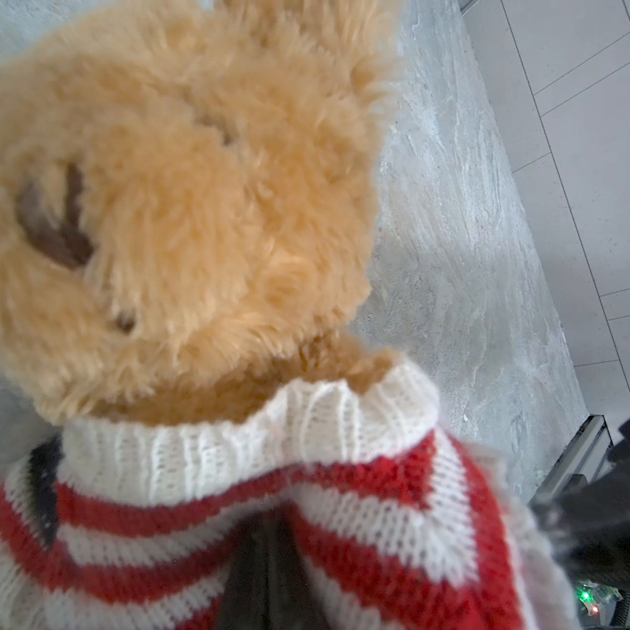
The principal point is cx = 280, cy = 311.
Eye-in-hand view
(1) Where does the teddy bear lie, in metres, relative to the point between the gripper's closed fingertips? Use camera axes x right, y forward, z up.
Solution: (-0.019, -0.029, 0.073)
